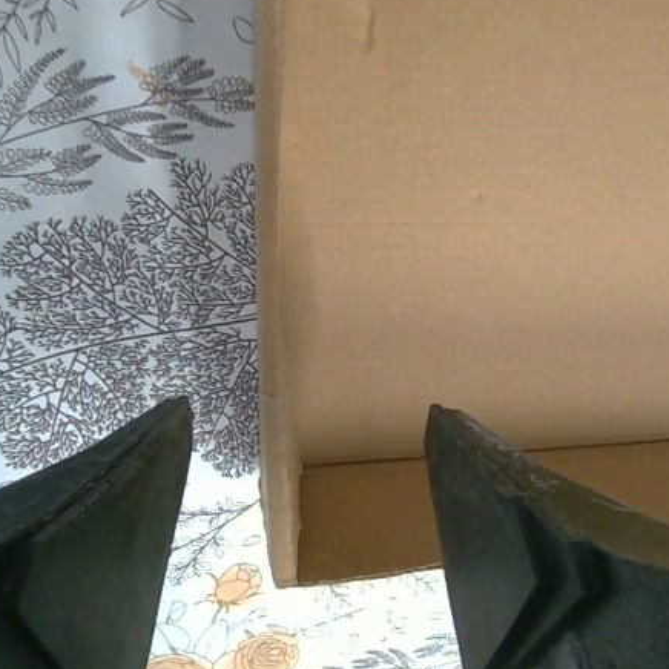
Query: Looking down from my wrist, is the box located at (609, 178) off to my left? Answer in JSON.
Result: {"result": false}
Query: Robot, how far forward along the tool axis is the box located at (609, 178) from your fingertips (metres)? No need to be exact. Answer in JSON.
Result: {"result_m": 0.10}
